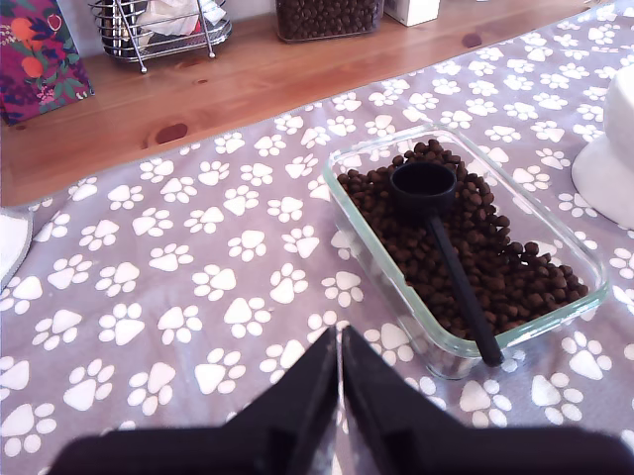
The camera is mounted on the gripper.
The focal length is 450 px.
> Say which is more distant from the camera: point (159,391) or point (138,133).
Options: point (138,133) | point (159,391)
point (138,133)
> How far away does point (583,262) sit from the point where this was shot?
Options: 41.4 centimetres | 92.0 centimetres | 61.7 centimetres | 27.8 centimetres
27.8 centimetres
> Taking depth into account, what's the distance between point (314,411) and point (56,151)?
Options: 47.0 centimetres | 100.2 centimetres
47.0 centimetres
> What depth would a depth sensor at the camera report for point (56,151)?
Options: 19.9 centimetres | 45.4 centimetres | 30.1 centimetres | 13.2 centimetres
45.4 centimetres
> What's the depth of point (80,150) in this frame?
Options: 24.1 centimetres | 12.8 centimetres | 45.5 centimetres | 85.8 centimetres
45.5 centimetres
